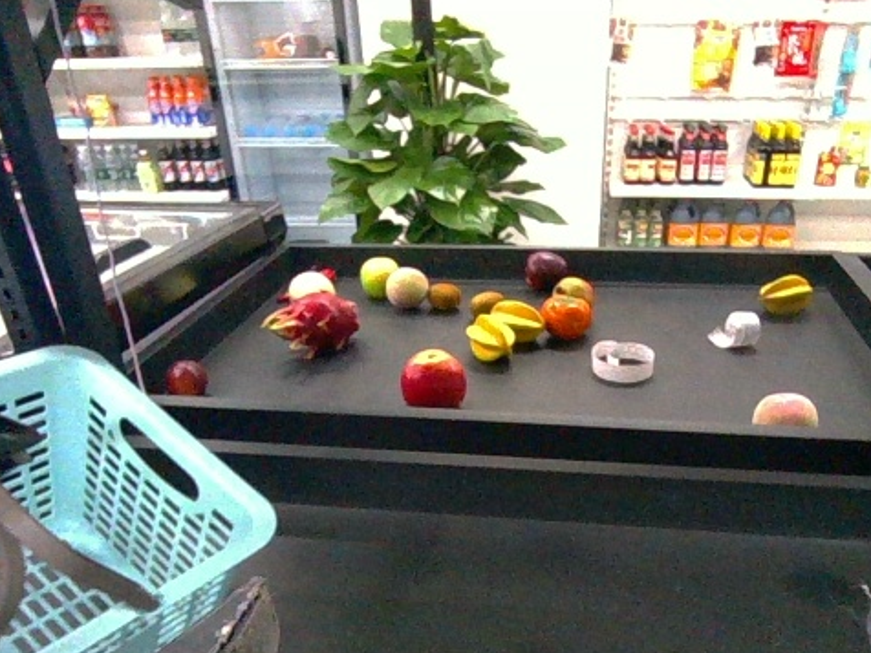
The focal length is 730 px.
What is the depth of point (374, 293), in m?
1.46
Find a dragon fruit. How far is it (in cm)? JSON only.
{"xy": [319, 322], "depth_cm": 120.3}
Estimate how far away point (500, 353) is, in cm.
120.1
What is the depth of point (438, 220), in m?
2.22
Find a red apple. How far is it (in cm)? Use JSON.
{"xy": [432, 374], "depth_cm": 103.2}
